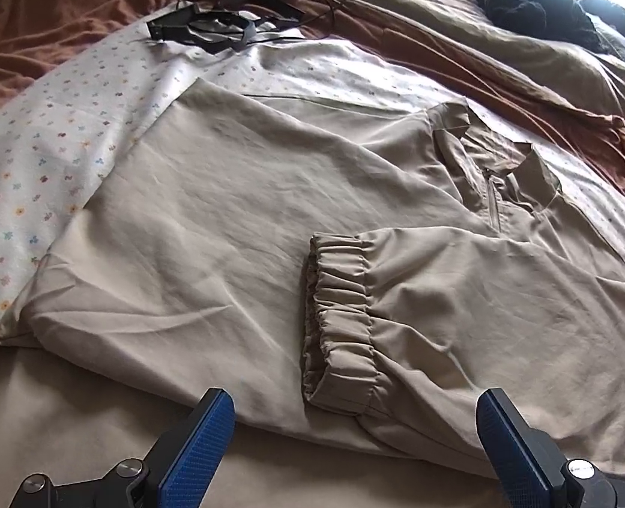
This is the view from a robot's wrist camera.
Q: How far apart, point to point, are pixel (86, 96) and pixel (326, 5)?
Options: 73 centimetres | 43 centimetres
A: 43 centimetres
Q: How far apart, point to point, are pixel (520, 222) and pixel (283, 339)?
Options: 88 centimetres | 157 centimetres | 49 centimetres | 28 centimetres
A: 28 centimetres
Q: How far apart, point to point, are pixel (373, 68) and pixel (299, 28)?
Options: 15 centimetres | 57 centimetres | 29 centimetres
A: 15 centimetres
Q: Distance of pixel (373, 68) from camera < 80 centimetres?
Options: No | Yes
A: Yes
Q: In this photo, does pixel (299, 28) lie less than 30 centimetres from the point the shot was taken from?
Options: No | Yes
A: No
